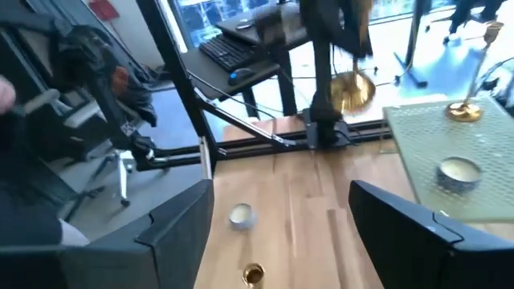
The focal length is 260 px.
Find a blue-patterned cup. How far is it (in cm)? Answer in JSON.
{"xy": [459, 172], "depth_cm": 43.7}
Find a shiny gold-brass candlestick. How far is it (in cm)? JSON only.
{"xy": [463, 111], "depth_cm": 57.1}
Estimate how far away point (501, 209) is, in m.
0.409
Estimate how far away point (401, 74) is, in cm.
258.4
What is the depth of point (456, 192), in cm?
44.2
